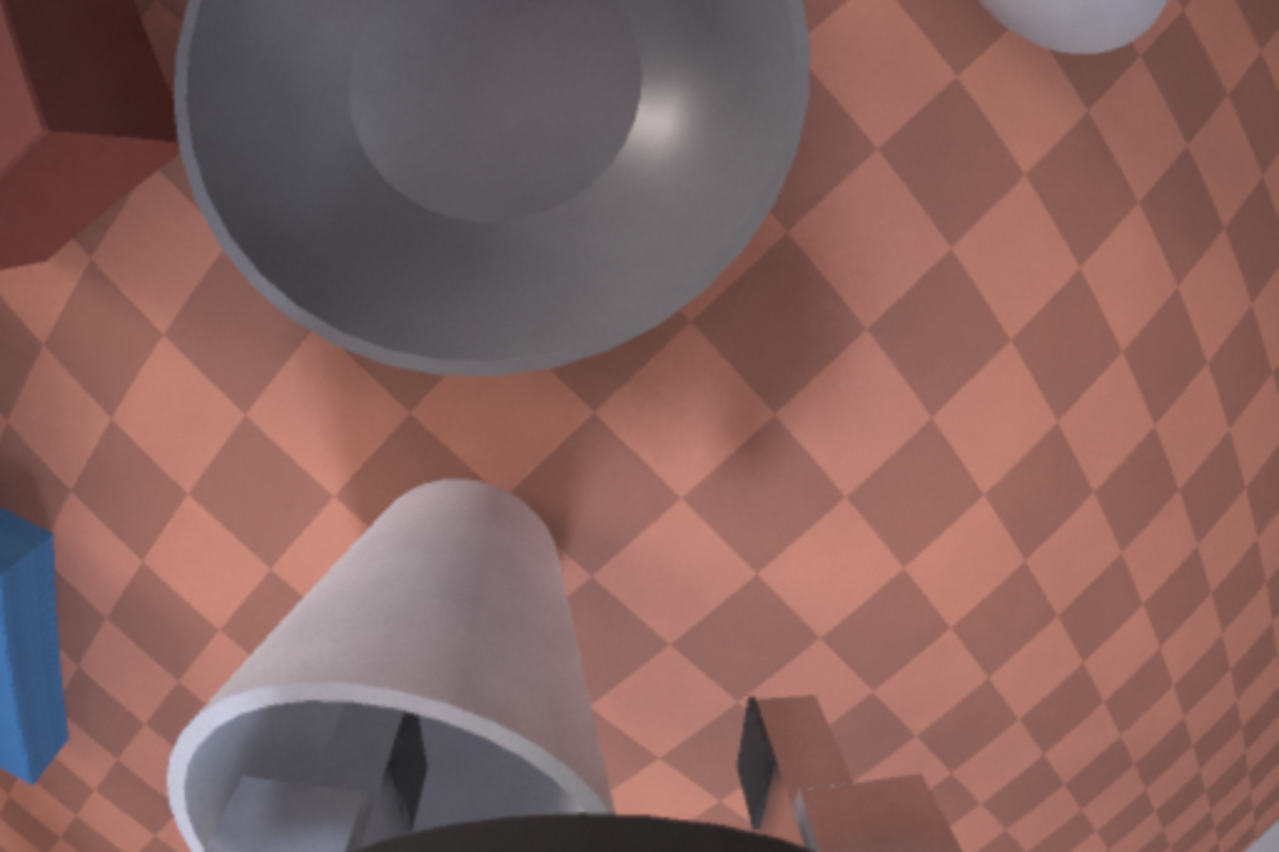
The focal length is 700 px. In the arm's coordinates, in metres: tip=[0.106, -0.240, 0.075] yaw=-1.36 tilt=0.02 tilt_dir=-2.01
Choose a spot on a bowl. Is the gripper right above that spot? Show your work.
Bowl: pixel (492, 78)
Spot straight below the gripper: (581, 706)
Offset right in the picture ≈ -0.019 m
Offset up in the picture ≈ 0.129 m
Picture right, in the arm's axes = (cos(yaw), sin(yaw)) = (cos(-1.36), sin(-1.36)) = (0.209, -0.978)
Picture up, in the arm's axes = (-sin(yaw), cos(yaw)) = (0.978, 0.209)
Move = offset right × picture right + offset up × picture up = -0.019 × (0.209, -0.978) + 0.129 × (0.978, 0.209) = (0.122, 0.046) m
Target = tip + move = (0.106, -0.240) + (0.122, 0.046) = (0.228, -0.194) m
Distance to move = √(0.122² + 0.046²) = 0.130 m
Lined up (within 0.02 m)? 0.130 ≥ 0.02, so no
